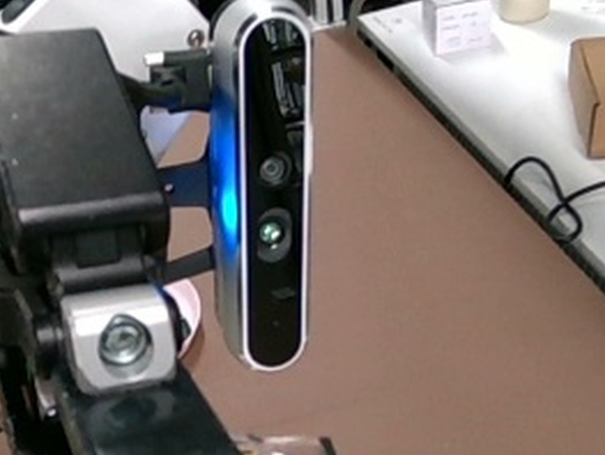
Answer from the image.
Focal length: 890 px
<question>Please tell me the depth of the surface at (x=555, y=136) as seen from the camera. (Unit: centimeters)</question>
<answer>110.3 centimeters</answer>
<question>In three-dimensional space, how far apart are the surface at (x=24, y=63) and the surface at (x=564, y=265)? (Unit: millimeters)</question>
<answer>774 millimeters</answer>
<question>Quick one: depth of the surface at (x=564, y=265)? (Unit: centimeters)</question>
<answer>90.8 centimeters</answer>
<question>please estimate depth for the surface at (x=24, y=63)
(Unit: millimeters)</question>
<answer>202 millimeters</answer>
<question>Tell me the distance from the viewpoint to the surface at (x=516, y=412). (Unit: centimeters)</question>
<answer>76.0 centimeters</answer>
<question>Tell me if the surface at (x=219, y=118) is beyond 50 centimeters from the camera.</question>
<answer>nope</answer>
